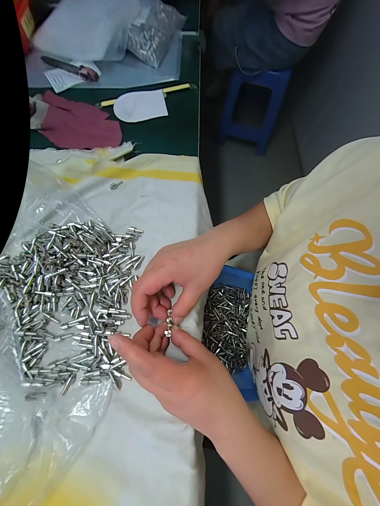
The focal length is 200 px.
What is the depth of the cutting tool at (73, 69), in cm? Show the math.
Opposite edges: (41, 58), (99, 77)
True size parallel to the image plane ≈ 12.5 cm
Size in the image = √((99 - 41)² + (77 - 58)²) = 61 px
Distance from the camera = focal length · true size / size in the image = 200 · 12.5 / 61 = 41.0 cm
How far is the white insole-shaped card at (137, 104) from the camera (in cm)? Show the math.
Opposite edges: (113, 111), (164, 100)
True size parallel to the image plane ≈ 10.1 cm
Size in the image = √((164 - 113)² + (111 - 100)²) = 52 px
Distance from the camera = focal length · true size / size in the image = 200 · 10.1 / 52 = 38.8 cm
